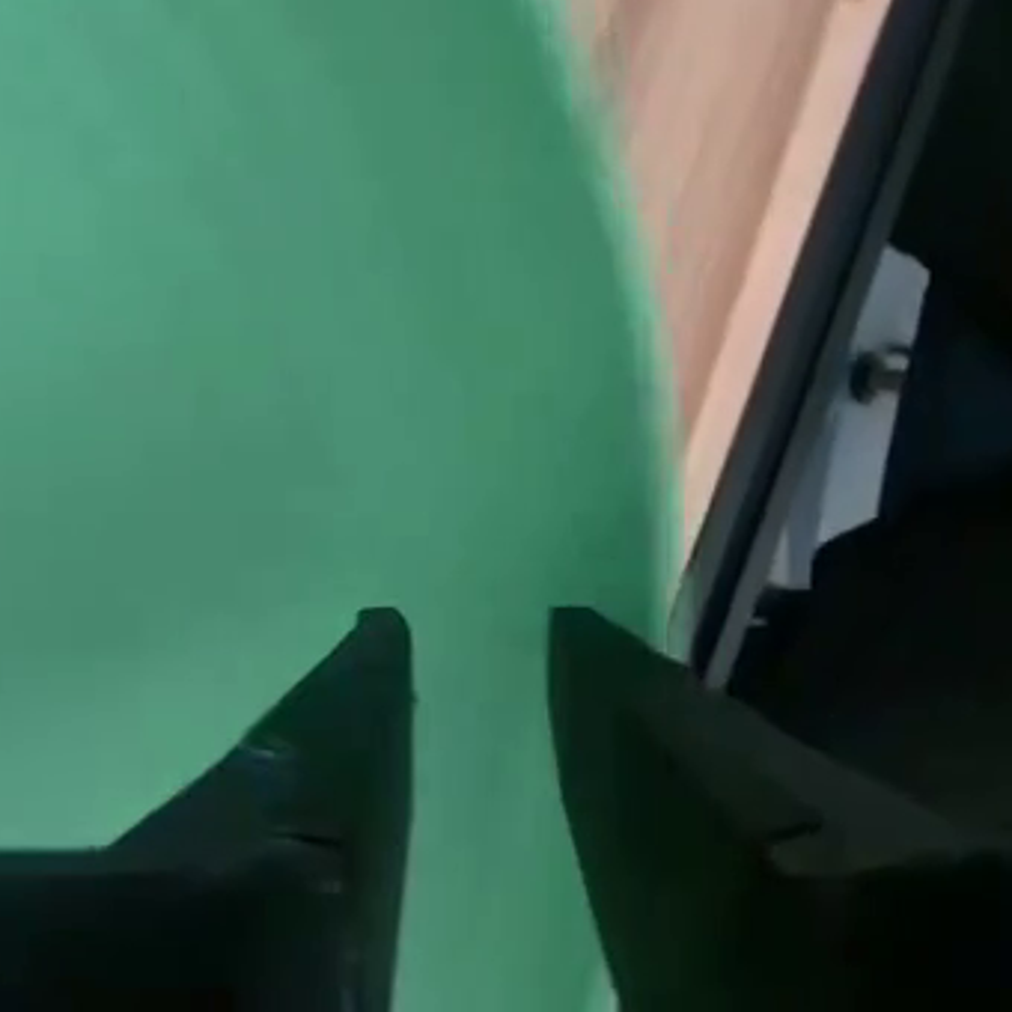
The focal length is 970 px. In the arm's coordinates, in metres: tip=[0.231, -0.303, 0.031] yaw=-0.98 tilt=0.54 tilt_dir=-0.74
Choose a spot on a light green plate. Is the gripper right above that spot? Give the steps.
Light green plate: at (40, 308)
Where the gripper would land: (359, 585)
Error right in the image ≈ -0.037 m
Error up in the image ≈ 0.039 m
Image right, in the arm's axes = (cos(yaw), sin(yaw)) = (cos(-0.98), sin(-0.98)) = (0.557, -0.830)
Image up, in the arm's axes = (-sin(yaw), cos(yaw)) = (0.830, 0.557)
Move = error right × image right + error up × image up = -0.037 × (0.557, -0.830) + 0.039 × (0.830, 0.557) = (0.012, 0.052) m
Goal = tip + move = (0.231, -0.303) + (0.012, 0.052) = (0.243, -0.251) m
Distance to move = √(0.012² + 0.052²) = 0.053 m
Lined up (within 0.02 m)? 0.053 ≥ 0.02, so no
